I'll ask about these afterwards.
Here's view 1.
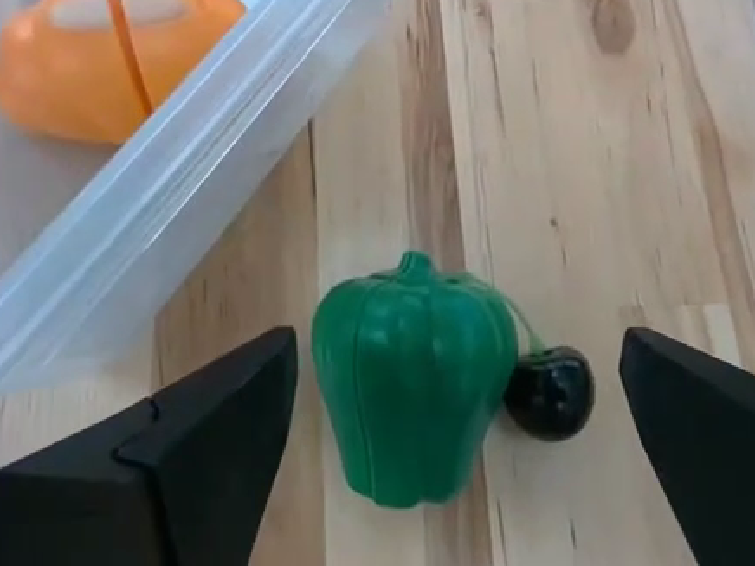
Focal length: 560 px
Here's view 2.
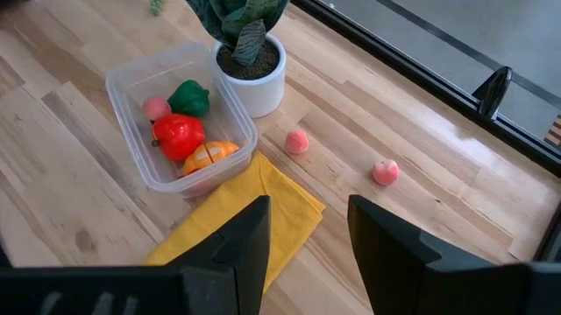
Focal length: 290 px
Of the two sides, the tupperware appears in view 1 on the left.
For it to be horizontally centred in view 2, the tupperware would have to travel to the right.
